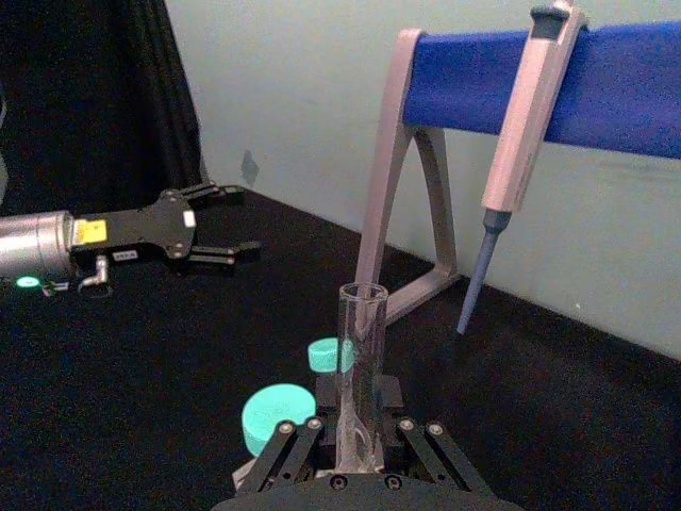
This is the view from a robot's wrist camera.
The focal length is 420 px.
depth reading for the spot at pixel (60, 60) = 77.7 cm
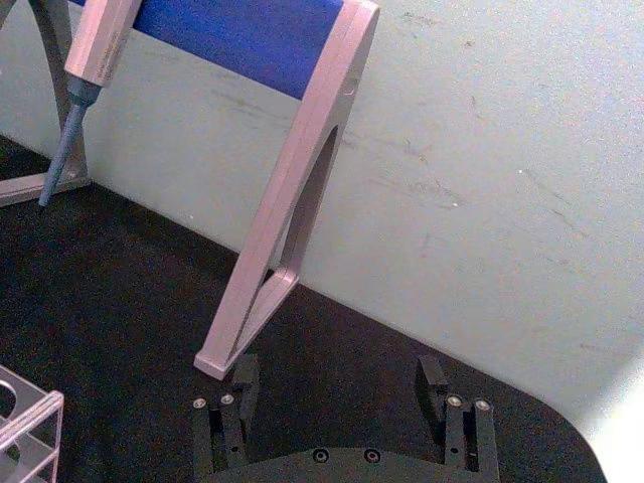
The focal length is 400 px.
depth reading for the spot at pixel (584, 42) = 31.3 cm
